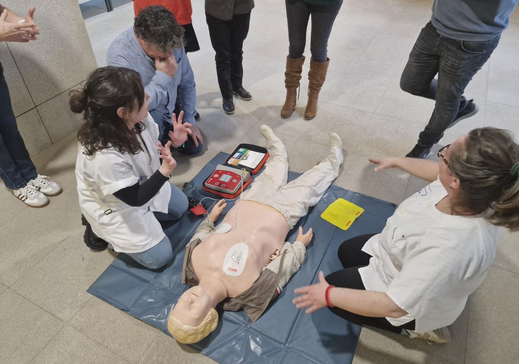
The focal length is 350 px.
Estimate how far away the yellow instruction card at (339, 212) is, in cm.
214.1
